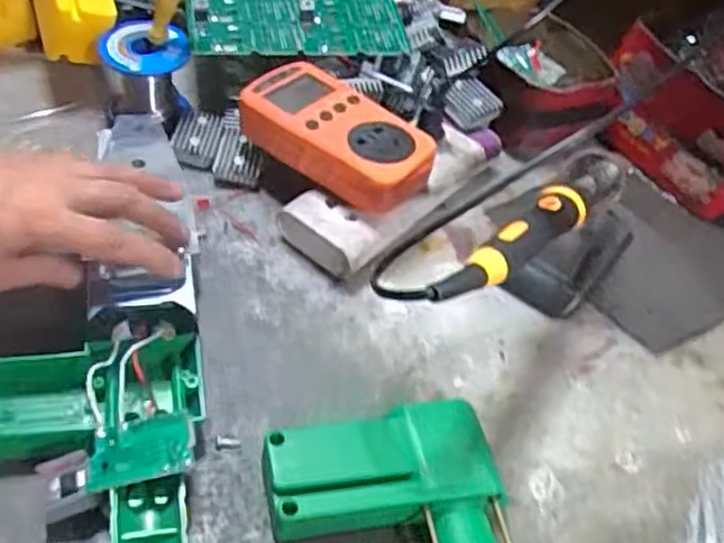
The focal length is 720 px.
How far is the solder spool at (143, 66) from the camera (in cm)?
51.4
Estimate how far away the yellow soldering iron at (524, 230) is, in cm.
36.4
